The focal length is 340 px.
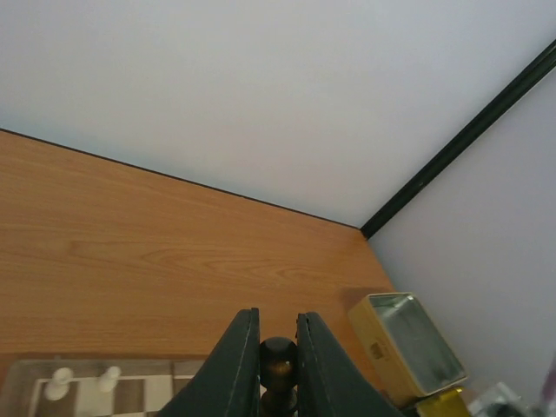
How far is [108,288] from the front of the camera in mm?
416

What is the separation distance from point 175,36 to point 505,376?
2.785ft

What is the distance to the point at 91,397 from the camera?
1.003ft

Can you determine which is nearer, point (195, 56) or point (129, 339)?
point (129, 339)

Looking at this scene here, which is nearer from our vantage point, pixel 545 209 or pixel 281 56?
pixel 281 56

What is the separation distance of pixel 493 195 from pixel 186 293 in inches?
26.96

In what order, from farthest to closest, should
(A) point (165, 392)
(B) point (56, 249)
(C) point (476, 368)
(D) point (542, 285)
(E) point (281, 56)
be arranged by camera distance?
(C) point (476, 368) → (D) point (542, 285) → (E) point (281, 56) → (B) point (56, 249) → (A) point (165, 392)

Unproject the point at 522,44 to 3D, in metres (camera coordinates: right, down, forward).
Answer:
(0.501, -0.334, 0.681)

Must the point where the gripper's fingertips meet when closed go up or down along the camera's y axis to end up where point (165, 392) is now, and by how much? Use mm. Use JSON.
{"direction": "down", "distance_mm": 151}

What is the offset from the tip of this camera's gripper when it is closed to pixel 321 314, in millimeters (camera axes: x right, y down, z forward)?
(80, 152, 508)

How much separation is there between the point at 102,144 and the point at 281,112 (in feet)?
1.072

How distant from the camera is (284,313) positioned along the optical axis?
0.556m

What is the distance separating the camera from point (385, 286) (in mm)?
804

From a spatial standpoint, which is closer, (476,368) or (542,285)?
(542,285)

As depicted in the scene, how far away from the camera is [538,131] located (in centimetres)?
70.6

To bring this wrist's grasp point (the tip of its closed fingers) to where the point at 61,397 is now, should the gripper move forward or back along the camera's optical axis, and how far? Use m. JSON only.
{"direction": "forward", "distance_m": 0.197}

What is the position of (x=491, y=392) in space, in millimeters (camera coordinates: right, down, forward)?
(134, 113, 208)

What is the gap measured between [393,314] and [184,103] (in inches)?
23.49

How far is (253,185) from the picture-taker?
757 mm

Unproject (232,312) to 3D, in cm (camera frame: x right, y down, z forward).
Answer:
(-6.3, 15.1, 49.8)

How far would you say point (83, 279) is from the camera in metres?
0.407

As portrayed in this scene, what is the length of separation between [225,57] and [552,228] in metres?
0.685

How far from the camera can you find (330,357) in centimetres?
6.5

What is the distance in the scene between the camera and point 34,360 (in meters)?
0.301

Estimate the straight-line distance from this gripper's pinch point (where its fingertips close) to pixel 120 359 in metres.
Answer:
0.316

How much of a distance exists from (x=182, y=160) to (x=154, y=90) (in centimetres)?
14.8

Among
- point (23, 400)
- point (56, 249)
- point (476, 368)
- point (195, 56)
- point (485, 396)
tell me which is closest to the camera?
point (485, 396)
